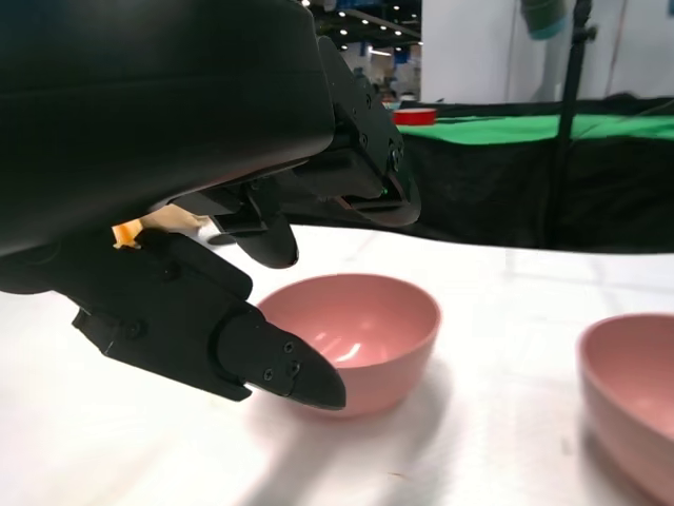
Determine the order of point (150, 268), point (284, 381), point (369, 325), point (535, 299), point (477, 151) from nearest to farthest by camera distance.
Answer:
point (150, 268) < point (284, 381) < point (369, 325) < point (535, 299) < point (477, 151)

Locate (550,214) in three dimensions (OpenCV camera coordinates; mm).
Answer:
(418, -77, 838)

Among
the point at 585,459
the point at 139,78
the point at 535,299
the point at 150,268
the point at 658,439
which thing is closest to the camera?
the point at 139,78

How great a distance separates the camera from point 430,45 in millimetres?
1994

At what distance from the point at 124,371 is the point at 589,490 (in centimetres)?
29.7

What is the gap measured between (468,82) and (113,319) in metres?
2.127

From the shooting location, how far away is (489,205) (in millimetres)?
875

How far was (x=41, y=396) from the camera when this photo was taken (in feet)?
0.916

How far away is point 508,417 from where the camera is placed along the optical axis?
24.4 centimetres

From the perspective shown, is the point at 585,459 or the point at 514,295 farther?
the point at 514,295

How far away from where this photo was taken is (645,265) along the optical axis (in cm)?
44.3

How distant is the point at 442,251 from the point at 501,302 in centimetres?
13.7

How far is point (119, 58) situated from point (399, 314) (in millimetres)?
273

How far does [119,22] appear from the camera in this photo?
59 millimetres

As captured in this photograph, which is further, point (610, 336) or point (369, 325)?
point (369, 325)

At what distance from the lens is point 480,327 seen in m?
0.342

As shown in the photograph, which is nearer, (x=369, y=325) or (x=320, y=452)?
(x=320, y=452)

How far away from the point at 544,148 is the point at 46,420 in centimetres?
85.9

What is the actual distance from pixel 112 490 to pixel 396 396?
0.505 ft

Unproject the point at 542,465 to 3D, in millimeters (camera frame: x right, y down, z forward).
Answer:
(102, 109, 212)

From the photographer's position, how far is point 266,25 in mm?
79

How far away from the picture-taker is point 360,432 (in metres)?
0.238

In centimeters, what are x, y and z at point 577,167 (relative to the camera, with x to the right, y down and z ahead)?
(45.1, -16.5, 79.7)
